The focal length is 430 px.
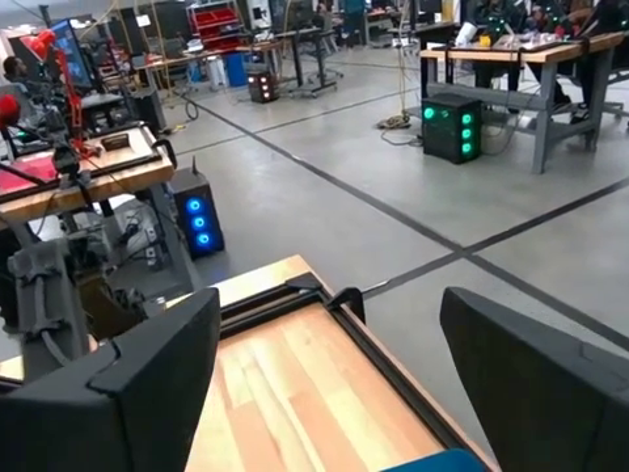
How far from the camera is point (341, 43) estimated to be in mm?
6523

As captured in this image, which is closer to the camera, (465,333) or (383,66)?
(465,333)

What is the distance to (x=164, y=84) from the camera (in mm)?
6735

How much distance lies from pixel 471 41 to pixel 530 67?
1.822ft

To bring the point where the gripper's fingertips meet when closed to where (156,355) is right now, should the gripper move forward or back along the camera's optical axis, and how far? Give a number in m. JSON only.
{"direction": "back", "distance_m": 0.041}

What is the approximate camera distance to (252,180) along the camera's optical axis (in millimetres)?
3897

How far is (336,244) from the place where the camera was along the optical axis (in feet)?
8.91

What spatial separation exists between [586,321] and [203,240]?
209.0cm

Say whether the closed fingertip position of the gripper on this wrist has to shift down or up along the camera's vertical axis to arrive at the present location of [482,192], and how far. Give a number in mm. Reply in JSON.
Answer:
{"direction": "up", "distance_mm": 330}

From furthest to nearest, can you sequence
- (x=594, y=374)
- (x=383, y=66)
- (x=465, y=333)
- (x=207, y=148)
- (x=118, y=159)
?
(x=383, y=66)
(x=207, y=148)
(x=118, y=159)
(x=465, y=333)
(x=594, y=374)

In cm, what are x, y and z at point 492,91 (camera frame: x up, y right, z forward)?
(113.3, 138.3, 336.5)

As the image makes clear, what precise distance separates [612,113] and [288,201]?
2943 millimetres

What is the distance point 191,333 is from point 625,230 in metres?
2.94

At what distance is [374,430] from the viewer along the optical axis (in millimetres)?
589

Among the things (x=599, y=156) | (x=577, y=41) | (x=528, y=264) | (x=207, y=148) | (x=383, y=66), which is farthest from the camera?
(x=383, y=66)

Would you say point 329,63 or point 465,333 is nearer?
point 465,333

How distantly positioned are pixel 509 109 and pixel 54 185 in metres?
3.27

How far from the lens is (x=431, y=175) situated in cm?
344.2

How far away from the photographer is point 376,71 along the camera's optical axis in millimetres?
6545

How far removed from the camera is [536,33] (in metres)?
3.30

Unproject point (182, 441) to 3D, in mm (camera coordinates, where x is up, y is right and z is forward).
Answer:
(-40, -26, 82)

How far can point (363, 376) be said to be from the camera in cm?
67.4

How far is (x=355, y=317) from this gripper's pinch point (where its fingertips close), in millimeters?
683

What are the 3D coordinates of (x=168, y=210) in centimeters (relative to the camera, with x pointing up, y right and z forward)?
(13.1, -74.9, 214.6)

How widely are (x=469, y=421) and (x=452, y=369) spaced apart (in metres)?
0.25

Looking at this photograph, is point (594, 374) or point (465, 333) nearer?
point (594, 374)

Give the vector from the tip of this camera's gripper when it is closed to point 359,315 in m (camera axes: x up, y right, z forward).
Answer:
(-0.132, 0.078, 0.705)
